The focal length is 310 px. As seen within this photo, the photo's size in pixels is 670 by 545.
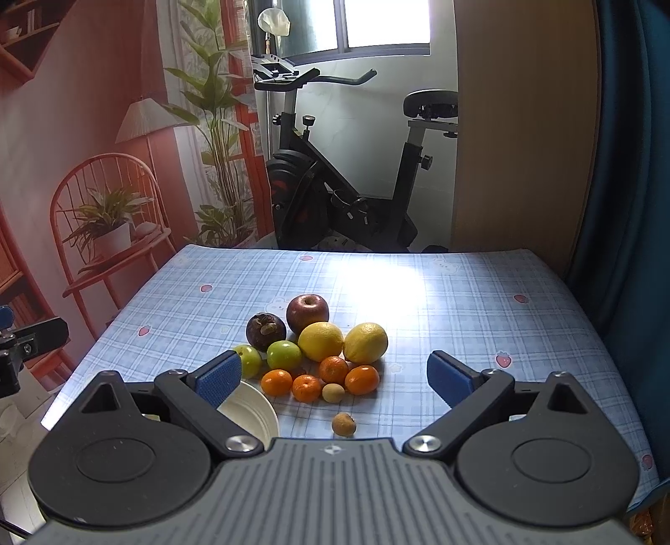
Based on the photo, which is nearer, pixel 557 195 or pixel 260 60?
pixel 557 195

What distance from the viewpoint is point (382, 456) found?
5.3 cm

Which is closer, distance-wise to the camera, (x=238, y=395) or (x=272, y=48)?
(x=238, y=395)

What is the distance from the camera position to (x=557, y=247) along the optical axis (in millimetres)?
579

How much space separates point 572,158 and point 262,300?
68.8 cm

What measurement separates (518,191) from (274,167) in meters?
1.078

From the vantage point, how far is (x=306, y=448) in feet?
0.184

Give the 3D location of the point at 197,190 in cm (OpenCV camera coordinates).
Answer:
(-50.1, -32.2, 106.4)

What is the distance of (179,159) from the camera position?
0.958m

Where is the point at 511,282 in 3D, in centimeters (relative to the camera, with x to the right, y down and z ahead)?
(34.8, 1.0, 53.5)

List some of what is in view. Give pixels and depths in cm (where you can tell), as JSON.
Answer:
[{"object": "exercise bike", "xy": [335, 185]}, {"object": "dark mangosteen", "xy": [265, 331], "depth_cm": 42.4}, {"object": "blue checked cloth", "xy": [460, 302], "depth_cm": 50.9}, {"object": "white plate", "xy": [250, 412], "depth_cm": 36.1}, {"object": "blue curtain", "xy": [627, 167]}, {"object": "red apple", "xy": [307, 312], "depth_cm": 44.9}]

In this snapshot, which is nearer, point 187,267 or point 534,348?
point 534,348

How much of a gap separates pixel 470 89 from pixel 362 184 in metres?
0.994

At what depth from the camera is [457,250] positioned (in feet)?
2.456

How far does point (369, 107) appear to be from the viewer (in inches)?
50.19

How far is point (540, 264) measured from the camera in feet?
1.885

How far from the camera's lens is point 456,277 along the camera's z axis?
1.860ft

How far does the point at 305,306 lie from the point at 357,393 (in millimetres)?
150
